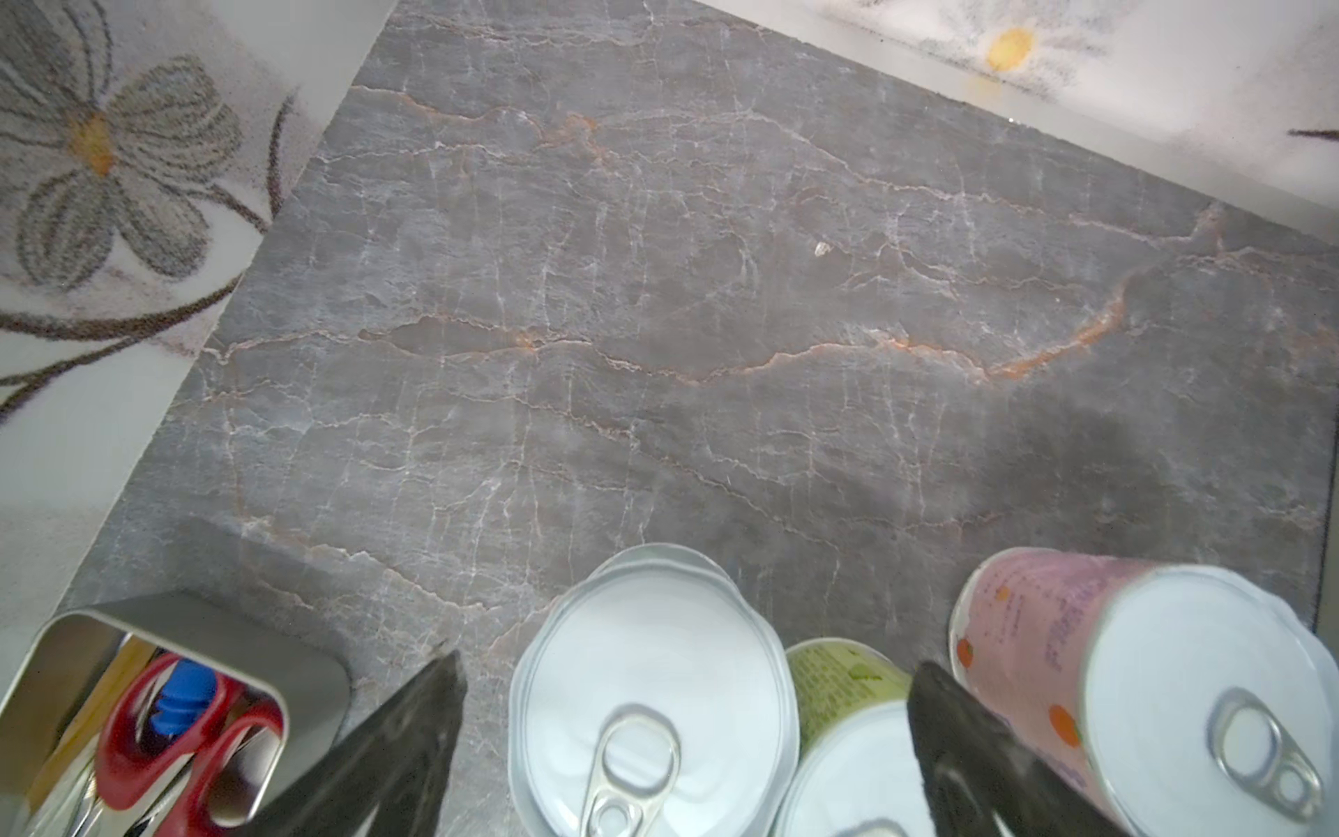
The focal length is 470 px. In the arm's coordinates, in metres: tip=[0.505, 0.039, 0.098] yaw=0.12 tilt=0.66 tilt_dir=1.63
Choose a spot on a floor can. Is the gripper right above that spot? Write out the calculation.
Floor can: at (653, 734)
Spot straight below the gripper: (675, 644)
Offset right in the image: about -0.006 m
Offset up in the image: about -0.020 m
Image right, in the arm's axes = (cos(yaw), sin(yaw)) = (cos(0.12), sin(0.12)) = (0.993, 0.120)
Image up, in the arm's axes = (-sin(yaw), cos(yaw)) = (-0.120, 0.993)
Move = offset right * image right + offset up * image up = -0.006 * (0.993, 0.120) + (-0.020) * (-0.120, 0.993) = (-0.004, -0.021) m
Target = tip + move = (0.505, 0.039) + (-0.004, -0.021) = (0.501, 0.018) m
Distance to move = sqrt((-0.004)^2 + (-0.021)^2) = 0.021 m
Lined up (within 0.02 m)? 0.021 >= 0.02, so no
